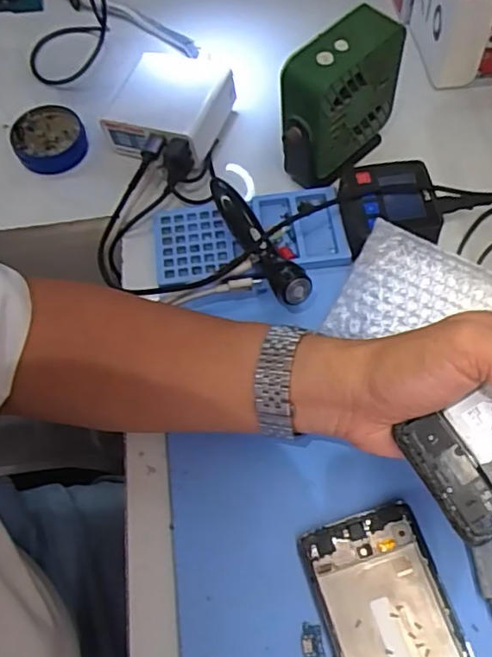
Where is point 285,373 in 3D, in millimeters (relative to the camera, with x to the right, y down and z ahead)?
(22, 25, 323)

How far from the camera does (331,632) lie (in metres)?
0.34

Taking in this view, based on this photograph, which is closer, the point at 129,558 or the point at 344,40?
the point at 129,558

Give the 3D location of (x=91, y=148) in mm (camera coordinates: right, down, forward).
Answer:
(-139, -161, 548)

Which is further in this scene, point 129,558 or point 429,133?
point 429,133

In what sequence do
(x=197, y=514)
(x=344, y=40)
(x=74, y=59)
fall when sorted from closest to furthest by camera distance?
(x=197, y=514) → (x=344, y=40) → (x=74, y=59)

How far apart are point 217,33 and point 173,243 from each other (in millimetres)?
349

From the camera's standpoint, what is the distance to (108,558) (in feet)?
1.79

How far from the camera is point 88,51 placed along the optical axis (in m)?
0.61

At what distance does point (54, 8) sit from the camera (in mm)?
648

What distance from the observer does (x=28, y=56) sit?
0.63m

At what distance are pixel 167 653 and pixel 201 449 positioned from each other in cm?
12.5

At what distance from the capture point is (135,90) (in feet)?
1.82

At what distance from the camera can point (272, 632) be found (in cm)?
34.0

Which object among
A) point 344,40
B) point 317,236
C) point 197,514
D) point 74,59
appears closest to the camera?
point 197,514

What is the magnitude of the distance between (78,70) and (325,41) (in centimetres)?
28.6

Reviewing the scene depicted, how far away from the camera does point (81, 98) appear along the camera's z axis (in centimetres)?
58.4

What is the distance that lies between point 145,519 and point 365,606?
14.9 centimetres

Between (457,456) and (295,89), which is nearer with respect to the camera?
(457,456)

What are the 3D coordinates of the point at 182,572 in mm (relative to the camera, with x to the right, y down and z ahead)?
(-39, 151, 362)

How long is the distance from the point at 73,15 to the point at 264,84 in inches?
8.72

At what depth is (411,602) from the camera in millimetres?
340

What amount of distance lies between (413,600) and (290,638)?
0.08m
